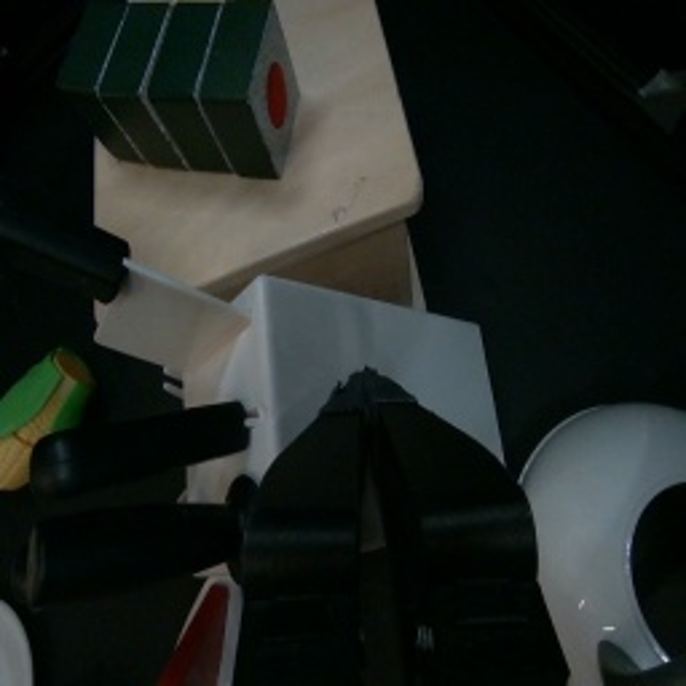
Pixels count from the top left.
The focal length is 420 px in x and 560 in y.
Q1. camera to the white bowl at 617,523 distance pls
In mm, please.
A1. It's about 165 millimeters away.

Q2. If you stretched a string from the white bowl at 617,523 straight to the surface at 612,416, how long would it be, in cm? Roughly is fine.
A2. It comes to 4 centimeters.

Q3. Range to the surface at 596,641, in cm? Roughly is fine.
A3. About 16 centimeters.

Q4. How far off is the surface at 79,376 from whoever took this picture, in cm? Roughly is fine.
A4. Estimated at 28 centimeters.

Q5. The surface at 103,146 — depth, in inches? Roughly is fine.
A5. Roughly 8 inches from the viewpoint.

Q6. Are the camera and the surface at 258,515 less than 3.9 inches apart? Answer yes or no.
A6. Yes.

